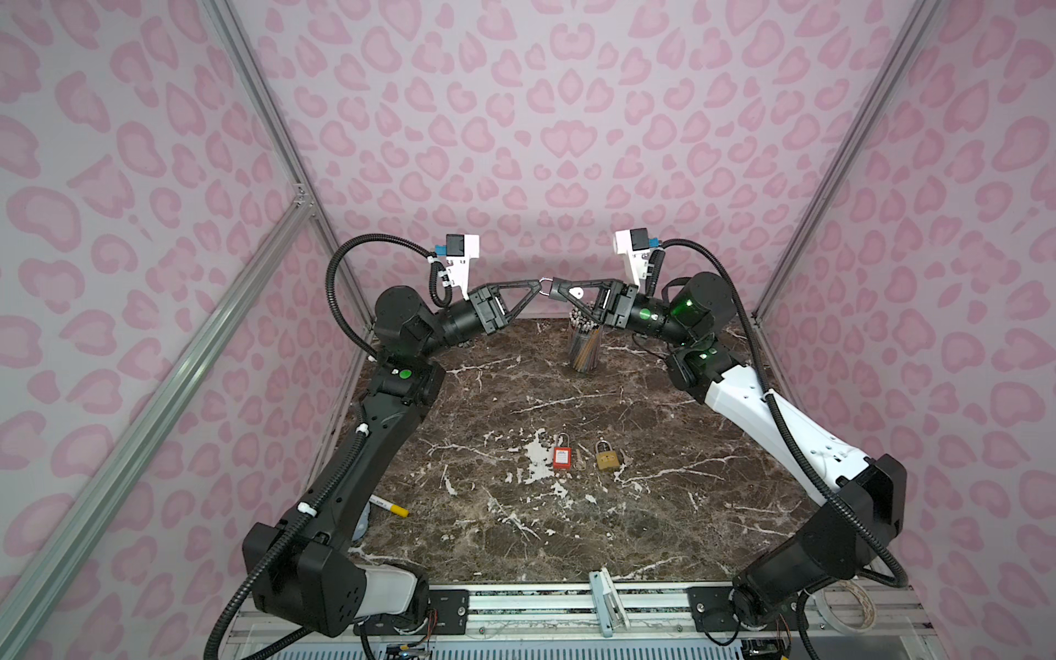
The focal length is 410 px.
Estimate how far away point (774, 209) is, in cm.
101.3
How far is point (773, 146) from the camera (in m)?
0.90
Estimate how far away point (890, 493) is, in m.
0.43
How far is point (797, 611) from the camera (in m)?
0.74
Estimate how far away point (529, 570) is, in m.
0.80
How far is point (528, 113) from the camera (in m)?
0.85
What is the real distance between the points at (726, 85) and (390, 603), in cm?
108.7
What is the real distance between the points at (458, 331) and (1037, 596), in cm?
89.4
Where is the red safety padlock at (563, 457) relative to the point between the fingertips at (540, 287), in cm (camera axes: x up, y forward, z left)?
-33.3, 32.1, -4.9
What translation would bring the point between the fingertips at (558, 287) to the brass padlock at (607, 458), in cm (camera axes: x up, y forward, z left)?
-33.5, 33.0, -12.3
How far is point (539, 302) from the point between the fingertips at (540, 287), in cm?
2.2
